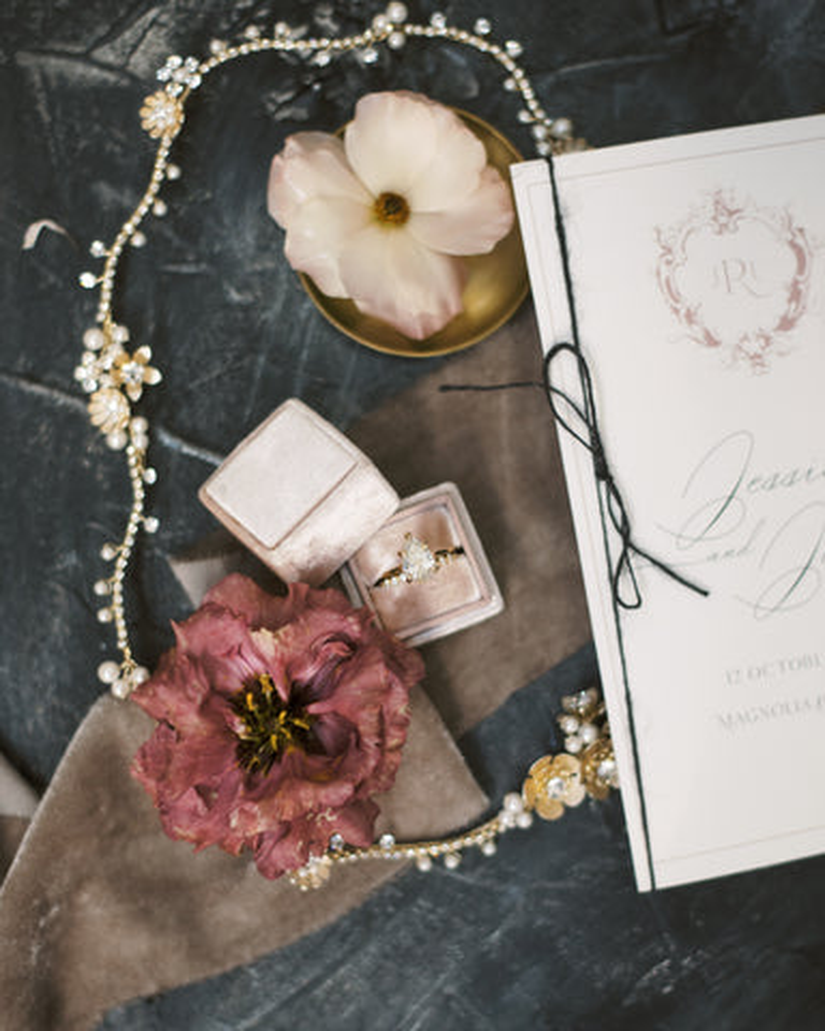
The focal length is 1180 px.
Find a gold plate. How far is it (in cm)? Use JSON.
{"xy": [480, 288], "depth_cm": 33.4}
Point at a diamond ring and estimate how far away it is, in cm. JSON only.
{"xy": [417, 563], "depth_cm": 31.1}
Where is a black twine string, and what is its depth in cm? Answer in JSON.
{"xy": [609, 486], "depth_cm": 31.4}
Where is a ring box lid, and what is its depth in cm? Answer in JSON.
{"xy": [299, 495], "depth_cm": 31.0}
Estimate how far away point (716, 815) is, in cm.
32.2
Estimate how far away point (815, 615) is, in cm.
32.2
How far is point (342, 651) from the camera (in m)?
0.293
